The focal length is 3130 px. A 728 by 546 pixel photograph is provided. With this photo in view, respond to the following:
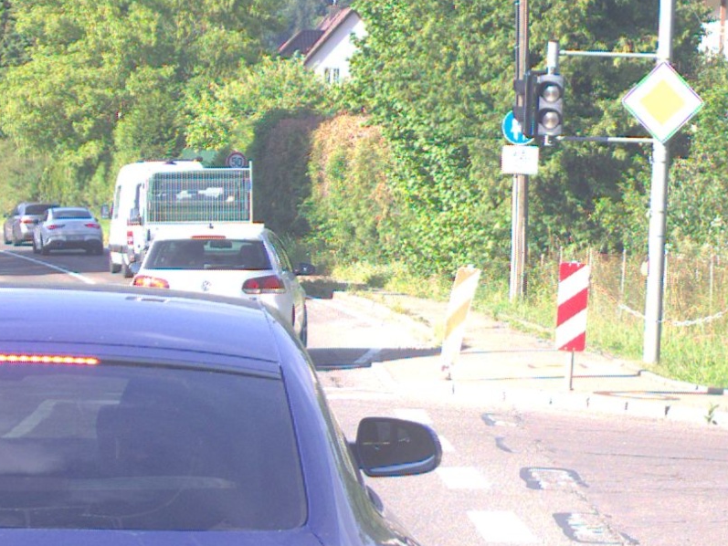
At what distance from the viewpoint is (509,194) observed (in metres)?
56.5

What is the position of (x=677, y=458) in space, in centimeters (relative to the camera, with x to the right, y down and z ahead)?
(209, 123, 2086)

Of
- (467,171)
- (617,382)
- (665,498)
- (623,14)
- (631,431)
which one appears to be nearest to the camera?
(665,498)

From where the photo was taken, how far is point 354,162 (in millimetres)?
73045

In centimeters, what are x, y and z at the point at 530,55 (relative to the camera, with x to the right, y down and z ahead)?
(280, -364, 5268)

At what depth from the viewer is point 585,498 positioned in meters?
17.5

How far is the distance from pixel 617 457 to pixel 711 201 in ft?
81.2

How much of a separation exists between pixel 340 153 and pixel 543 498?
200ft

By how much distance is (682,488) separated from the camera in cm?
1858

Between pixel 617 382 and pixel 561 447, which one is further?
pixel 617 382

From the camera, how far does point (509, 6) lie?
53.4 meters

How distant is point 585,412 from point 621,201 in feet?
93.8

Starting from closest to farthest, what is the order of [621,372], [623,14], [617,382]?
[617,382] → [621,372] → [623,14]

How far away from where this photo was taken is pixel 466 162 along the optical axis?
192 ft

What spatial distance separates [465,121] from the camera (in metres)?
56.1

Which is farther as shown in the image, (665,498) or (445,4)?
(445,4)

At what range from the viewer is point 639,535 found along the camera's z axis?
1549 centimetres

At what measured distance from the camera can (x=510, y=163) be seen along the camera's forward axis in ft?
177

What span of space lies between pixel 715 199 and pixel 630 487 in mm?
27024

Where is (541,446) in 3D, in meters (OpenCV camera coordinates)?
(1.23, 1.20, 21.65)

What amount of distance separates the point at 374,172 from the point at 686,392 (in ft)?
149

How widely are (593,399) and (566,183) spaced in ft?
89.5
